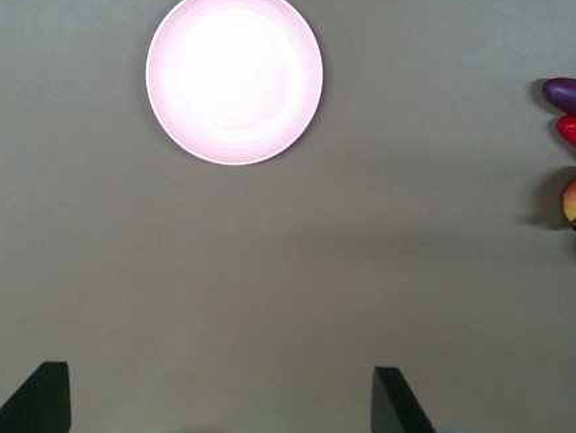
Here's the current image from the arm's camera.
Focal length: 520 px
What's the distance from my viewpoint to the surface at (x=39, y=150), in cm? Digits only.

60.5

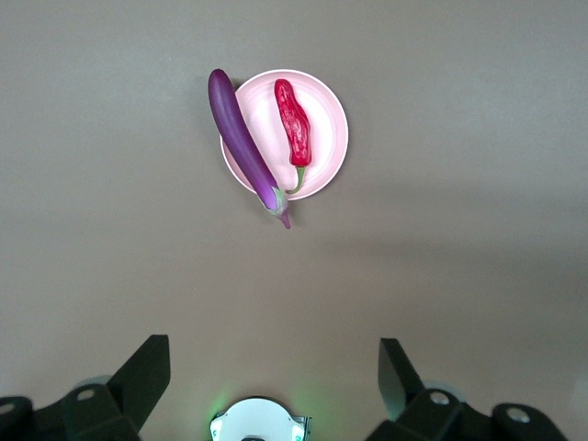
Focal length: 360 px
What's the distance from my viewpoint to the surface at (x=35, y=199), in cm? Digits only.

60.5

